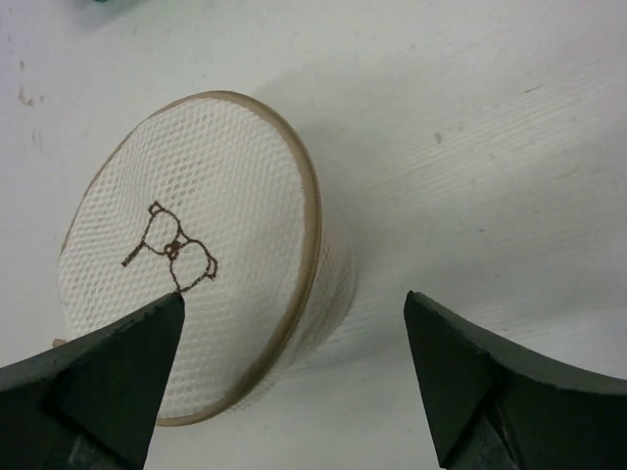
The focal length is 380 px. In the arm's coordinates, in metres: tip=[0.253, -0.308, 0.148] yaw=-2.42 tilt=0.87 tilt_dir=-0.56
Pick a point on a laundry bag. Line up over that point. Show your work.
Laundry bag: at (206, 208)
Going straight down, the gripper lands at: (300, 300)
Gap right in the image ≈ -0.053 m
Gap up in the image ≈ 0.038 m
Image right, in the arm's axes = (cos(yaw), sin(yaw)) = (cos(-2.42), sin(-2.42)) = (-0.751, -0.661)
Image up, in the arm's axes = (-sin(yaw), cos(yaw)) = (0.661, -0.751)
Move = gap right × image right + gap up × image up = -0.053 × (-0.751, -0.661) + 0.038 × (0.661, -0.751) = (0.065, 0.006) m
Goal = tip + move = (0.253, -0.308) + (0.065, 0.006) = (0.318, -0.302) m
Length of the move = √(0.065² + 0.006²) = 0.065 m
Already lined up (within 0.02 m)? 0.065 ≥ 0.02, so no
